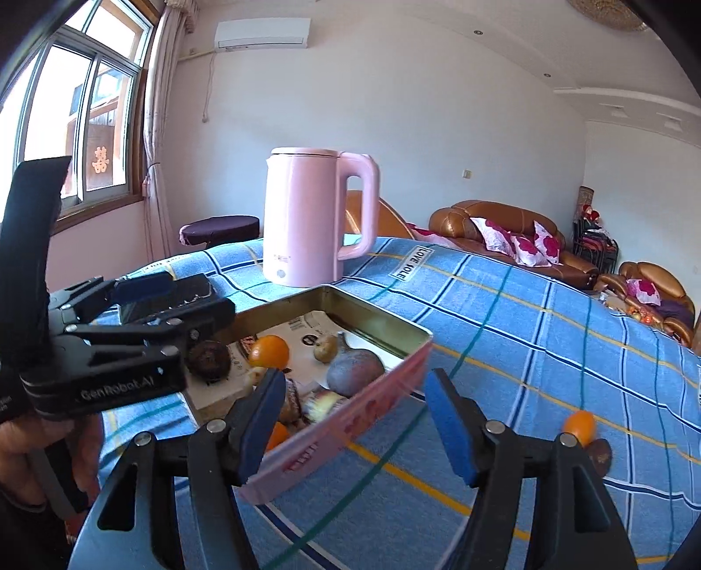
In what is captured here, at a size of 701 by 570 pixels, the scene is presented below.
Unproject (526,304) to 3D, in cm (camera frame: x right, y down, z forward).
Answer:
(25.5, 0.4, 33.9)

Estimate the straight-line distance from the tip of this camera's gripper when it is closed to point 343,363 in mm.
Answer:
69

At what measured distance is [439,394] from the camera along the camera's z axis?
9.5cm

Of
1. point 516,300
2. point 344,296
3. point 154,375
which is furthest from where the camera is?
point 516,300

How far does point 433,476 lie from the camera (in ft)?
0.49

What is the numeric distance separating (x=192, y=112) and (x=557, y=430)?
264.4cm

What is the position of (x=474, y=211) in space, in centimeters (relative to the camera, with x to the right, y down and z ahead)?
(116.6, -87.4, 231.9)

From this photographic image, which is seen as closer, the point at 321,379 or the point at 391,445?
the point at 391,445

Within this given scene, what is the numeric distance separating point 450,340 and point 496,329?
0.244 feet

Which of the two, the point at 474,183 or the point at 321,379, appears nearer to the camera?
the point at 321,379

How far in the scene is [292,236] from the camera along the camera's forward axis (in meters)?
0.39

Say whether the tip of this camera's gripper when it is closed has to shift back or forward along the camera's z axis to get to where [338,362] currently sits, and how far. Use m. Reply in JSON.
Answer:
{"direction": "forward", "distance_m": 0.071}

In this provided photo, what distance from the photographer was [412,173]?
2.28 metres

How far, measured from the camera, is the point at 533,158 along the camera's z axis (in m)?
2.46

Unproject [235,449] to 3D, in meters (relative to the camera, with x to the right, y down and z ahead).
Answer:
(-0.033, 0.041, 0.062)

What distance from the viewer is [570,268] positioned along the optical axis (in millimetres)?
2249

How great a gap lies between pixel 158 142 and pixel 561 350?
7.734ft

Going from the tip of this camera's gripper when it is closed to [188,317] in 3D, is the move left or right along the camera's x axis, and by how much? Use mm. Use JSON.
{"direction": "left", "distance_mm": 86}

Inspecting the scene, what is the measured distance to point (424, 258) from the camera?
1.481 ft

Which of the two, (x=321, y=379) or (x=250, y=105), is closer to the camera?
(x=321, y=379)

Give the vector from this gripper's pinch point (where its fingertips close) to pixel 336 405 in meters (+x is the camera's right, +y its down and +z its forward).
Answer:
(-0.012, 0.032, 0.040)

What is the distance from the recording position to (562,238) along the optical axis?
261.1 cm

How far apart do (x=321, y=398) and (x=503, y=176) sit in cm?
323.9

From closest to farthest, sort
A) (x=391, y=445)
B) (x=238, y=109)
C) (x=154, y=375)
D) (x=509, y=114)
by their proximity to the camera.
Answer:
(x=154, y=375), (x=391, y=445), (x=238, y=109), (x=509, y=114)

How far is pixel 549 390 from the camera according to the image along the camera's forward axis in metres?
0.22

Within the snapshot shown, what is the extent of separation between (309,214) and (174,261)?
0.26 metres

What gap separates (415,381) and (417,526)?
12.8 cm
